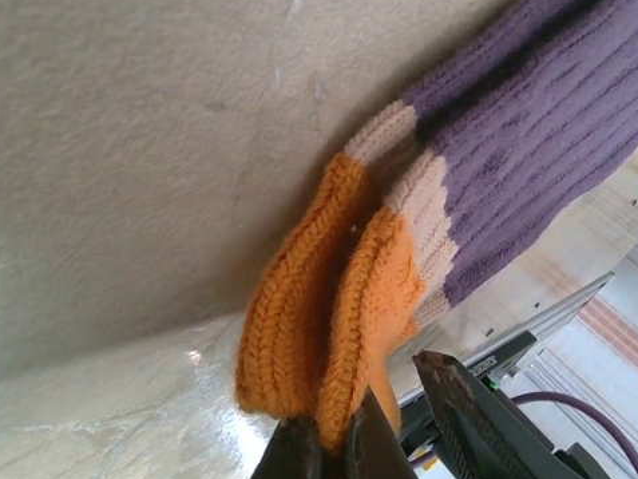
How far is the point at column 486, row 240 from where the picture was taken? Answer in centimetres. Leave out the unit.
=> 13
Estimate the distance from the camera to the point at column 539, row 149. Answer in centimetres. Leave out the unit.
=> 11
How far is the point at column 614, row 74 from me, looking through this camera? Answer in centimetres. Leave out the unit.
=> 11
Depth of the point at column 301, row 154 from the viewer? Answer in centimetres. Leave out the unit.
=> 8
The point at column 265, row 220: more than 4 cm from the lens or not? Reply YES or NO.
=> YES.
